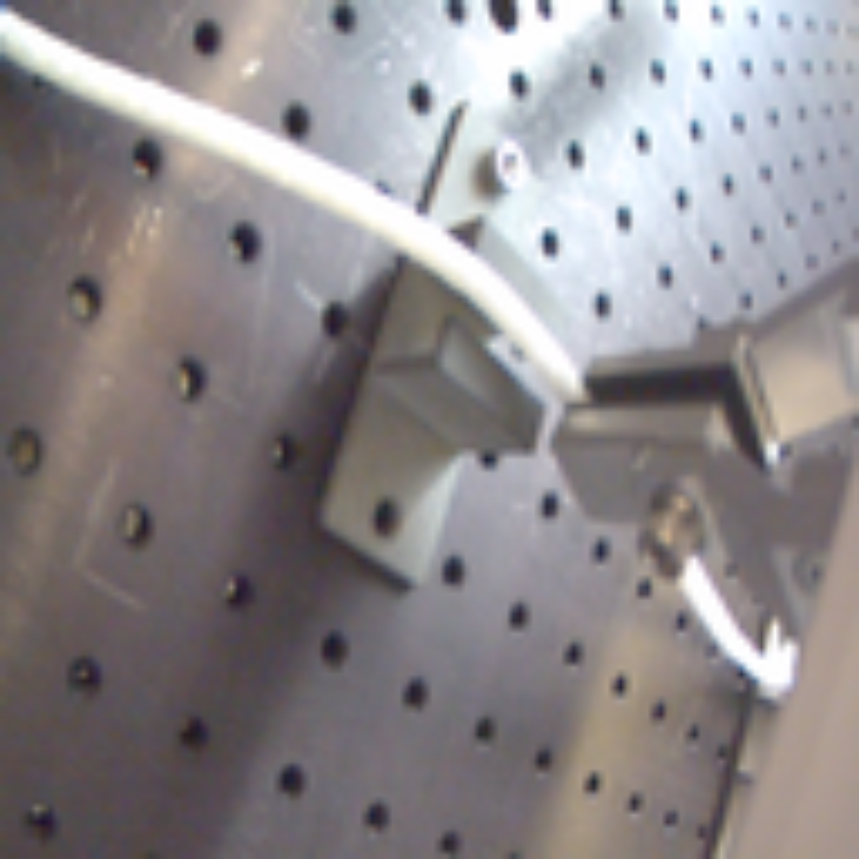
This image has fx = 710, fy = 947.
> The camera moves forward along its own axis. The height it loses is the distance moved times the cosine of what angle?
roughly 35°
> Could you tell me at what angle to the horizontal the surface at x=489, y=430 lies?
roughly 88°
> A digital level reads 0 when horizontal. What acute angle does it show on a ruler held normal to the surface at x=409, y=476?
roughly 89°
